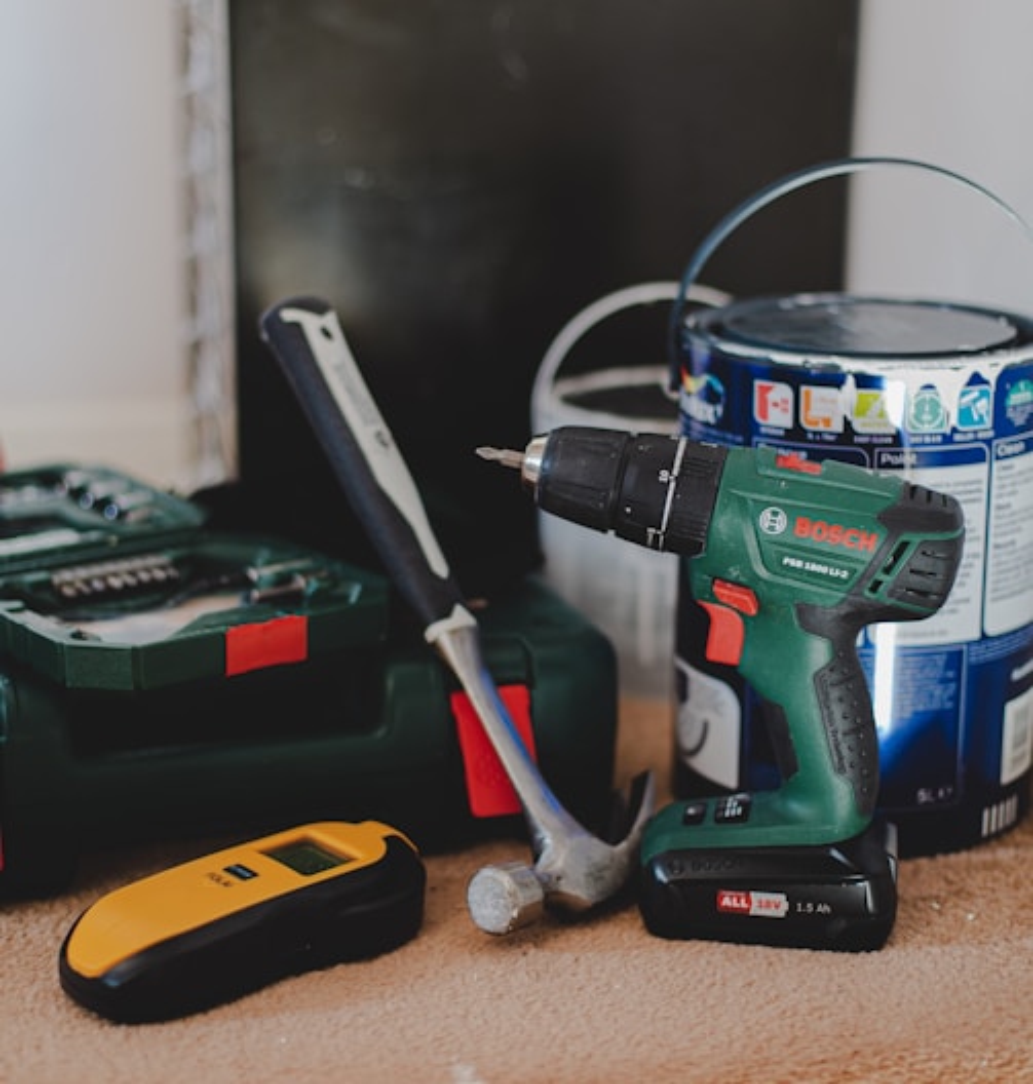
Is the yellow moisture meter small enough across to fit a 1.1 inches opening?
no

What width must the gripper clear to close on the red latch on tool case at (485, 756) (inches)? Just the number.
1.3

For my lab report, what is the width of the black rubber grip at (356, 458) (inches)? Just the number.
1.2

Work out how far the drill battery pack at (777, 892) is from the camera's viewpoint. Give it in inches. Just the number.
41.3

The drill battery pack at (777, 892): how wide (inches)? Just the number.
2.5

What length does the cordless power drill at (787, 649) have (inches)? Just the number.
8.2

